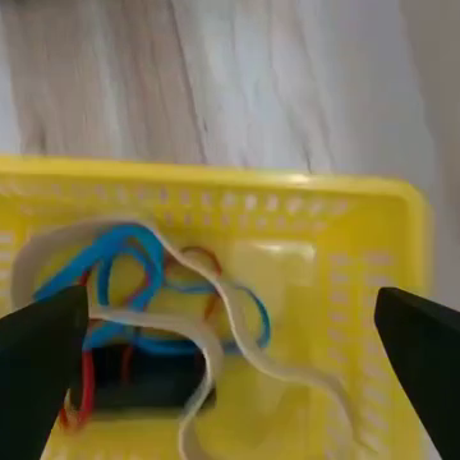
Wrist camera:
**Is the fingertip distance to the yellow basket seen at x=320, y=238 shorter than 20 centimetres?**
yep

